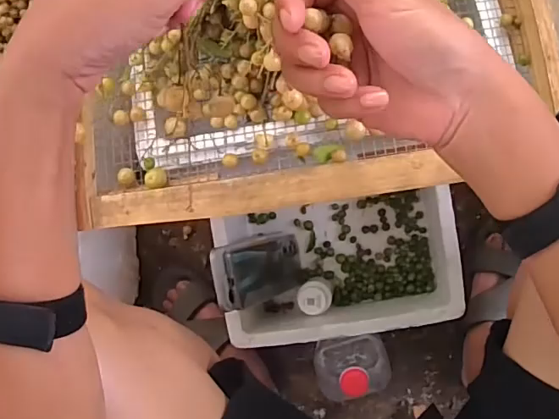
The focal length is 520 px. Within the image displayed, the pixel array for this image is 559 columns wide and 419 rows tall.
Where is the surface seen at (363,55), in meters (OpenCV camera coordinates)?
(0.047, -0.085, 0.279)

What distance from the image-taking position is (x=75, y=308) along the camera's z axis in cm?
25.5

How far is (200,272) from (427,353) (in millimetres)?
361

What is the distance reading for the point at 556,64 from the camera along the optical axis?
0.406 metres

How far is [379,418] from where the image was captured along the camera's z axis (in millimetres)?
749

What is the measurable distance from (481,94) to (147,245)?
2.125ft

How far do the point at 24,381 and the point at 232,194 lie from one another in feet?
0.851

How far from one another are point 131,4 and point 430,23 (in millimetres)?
140

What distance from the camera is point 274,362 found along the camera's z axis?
76.8 cm

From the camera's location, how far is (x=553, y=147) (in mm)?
250

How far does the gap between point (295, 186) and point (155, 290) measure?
416mm

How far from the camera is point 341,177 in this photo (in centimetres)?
43.0

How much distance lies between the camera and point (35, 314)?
222mm

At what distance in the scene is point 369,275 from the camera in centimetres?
73.2

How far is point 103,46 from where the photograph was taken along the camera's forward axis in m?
0.216

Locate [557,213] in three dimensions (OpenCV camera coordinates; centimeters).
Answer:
(14.5, 0.6, 24.6)

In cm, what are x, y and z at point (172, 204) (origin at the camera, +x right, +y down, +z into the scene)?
(-9.4, -0.4, 45.2)
